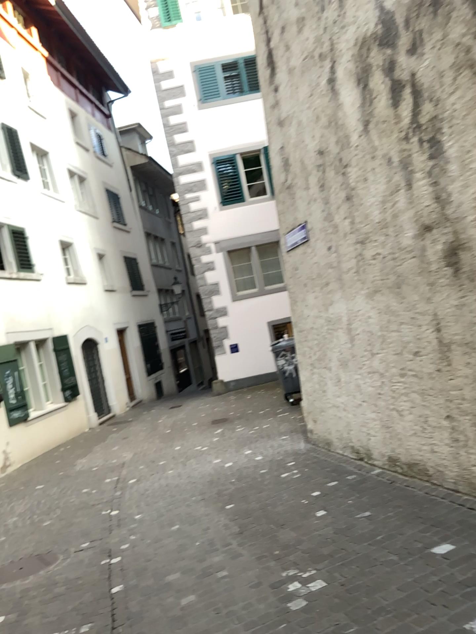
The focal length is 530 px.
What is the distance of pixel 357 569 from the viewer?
307cm

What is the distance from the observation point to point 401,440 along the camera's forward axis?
447 cm

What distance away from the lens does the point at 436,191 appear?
343 cm

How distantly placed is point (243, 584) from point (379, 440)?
2.07 meters

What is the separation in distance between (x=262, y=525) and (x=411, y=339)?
6.23 feet

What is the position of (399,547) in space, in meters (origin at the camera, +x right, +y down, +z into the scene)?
(0.98, 1.43, 3.20)

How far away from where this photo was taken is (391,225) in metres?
4.06

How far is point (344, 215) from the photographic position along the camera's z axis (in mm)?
4840

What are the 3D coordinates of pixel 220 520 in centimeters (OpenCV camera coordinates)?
(-14, 186, 472)

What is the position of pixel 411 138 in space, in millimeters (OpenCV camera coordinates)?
(1188, -1166, 3619)

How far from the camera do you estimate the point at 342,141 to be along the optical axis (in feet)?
15.4

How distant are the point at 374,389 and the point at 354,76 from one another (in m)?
2.68

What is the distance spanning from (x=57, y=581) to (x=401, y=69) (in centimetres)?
464

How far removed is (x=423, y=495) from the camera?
3.96 m

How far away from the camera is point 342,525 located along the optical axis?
12.5ft

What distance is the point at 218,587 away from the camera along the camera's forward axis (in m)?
3.39

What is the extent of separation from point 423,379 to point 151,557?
2.56 metres
